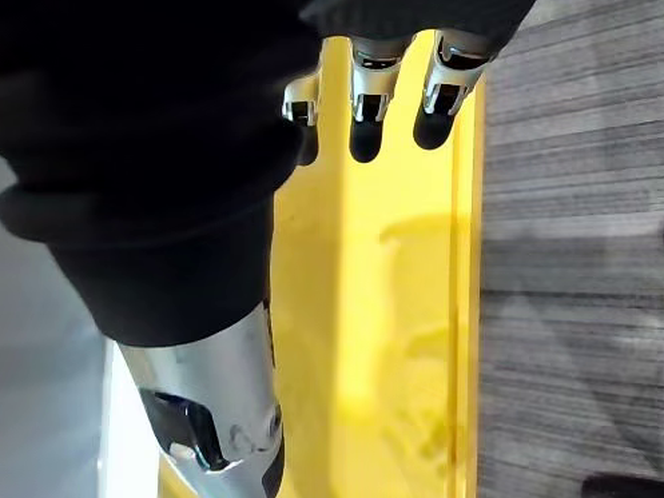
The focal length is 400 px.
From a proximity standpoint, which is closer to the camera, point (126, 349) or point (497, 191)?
point (126, 349)

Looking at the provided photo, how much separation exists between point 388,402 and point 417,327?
0.286 feet

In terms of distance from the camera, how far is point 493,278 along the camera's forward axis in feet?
2.028

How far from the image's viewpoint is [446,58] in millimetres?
126

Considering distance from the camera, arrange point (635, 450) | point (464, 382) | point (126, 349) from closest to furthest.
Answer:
1. point (126, 349)
2. point (464, 382)
3. point (635, 450)

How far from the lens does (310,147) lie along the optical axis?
173mm

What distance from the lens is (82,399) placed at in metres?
0.792

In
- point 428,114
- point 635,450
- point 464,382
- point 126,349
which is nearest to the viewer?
point 126,349

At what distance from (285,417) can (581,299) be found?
416 millimetres

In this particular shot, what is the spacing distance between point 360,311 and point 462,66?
14.22 inches

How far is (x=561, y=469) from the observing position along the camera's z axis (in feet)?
1.839

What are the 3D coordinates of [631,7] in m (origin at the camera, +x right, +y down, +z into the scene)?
(0.388, -0.315, 0.553)

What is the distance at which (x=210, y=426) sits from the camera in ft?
0.218

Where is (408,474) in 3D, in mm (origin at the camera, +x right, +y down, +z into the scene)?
(77, 231, 424)

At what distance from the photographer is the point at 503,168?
620 millimetres

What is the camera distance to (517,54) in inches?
24.37

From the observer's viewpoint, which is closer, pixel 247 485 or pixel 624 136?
pixel 247 485

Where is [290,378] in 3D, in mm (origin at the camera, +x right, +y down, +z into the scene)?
(-52, 161, 504)

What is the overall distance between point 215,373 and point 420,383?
39.6 cm

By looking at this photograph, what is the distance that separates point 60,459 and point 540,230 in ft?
3.050

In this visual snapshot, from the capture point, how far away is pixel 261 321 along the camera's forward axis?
0.220 feet

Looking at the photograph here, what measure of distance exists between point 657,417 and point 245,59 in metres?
0.656

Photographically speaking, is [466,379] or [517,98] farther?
[517,98]
